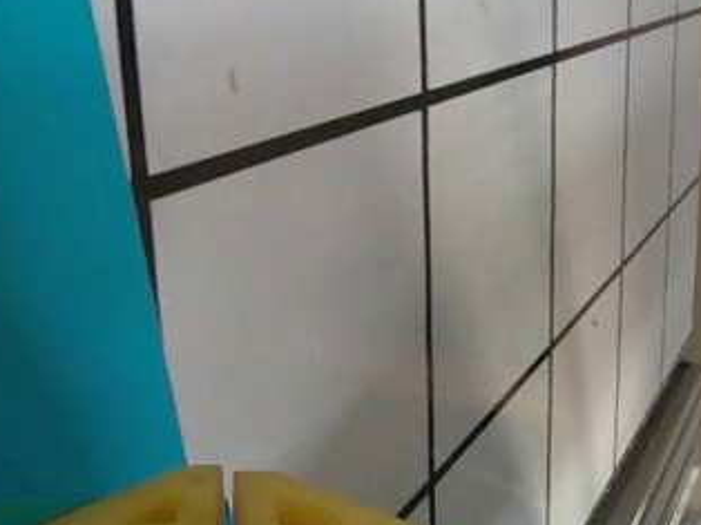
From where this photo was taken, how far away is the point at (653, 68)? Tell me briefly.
The point at (653, 68) sits about 429 mm away.
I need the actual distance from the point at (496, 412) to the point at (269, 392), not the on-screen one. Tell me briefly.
I'd say 134 mm.
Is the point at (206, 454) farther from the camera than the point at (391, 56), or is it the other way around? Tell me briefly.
The point at (391, 56), I'd say.
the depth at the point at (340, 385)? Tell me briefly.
Approximately 192 mm.
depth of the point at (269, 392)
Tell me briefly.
Estimated at 167 mm.
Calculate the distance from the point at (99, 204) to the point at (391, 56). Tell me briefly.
I get 98 mm.
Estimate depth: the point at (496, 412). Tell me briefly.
The camera is 285 mm from the point at (496, 412).
